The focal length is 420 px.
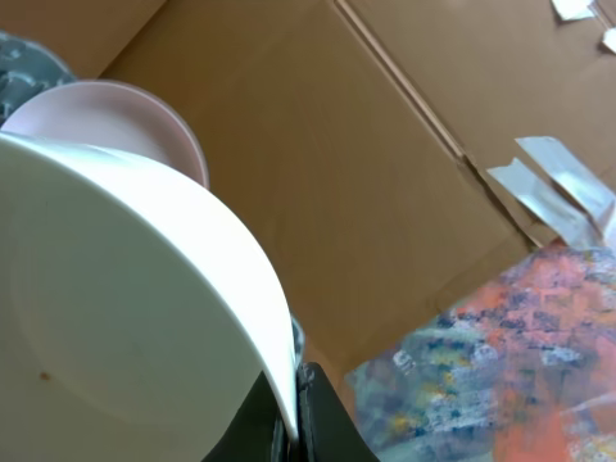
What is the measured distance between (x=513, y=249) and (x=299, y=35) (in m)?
0.55

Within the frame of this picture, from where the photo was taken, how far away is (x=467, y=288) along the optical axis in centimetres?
79.8

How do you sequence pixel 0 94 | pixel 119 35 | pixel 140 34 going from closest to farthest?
pixel 0 94 < pixel 119 35 < pixel 140 34

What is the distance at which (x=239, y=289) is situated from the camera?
81mm

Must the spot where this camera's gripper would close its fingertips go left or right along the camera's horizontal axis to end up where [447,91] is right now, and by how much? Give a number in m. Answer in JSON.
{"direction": "right", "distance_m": 0.249}

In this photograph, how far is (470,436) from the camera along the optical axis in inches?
33.63

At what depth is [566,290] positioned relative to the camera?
2.565ft

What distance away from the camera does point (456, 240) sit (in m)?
0.78

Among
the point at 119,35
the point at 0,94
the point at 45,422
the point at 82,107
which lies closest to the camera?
the point at 45,422

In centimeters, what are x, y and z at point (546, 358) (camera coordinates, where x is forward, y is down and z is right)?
(80.8, 24.5, 45.6)

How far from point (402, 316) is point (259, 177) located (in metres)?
0.39

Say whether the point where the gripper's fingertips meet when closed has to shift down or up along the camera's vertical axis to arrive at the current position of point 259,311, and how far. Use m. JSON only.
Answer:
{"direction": "up", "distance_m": 0.018}

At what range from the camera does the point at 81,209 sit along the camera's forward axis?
10.9cm

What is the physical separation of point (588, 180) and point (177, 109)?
0.76 metres

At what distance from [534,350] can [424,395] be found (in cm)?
22.9

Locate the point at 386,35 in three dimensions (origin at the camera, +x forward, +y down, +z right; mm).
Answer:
(739, -346, 139)

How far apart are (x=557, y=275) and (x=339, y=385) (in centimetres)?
46.7

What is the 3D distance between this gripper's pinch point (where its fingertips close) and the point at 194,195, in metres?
0.05

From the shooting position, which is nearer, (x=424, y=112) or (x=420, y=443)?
(x=424, y=112)

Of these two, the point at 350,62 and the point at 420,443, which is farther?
the point at 420,443

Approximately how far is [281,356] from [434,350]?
2.713ft

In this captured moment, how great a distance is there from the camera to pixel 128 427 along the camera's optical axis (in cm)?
13.1

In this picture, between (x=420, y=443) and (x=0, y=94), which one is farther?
(x=420, y=443)

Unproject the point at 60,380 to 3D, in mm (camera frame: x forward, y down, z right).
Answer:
(131, 48, -80)

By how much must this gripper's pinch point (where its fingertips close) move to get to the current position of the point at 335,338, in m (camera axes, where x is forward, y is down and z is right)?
(0.758, 0.185, 0.060)

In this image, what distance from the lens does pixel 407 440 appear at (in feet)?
2.86

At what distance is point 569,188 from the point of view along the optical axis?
0.74 metres
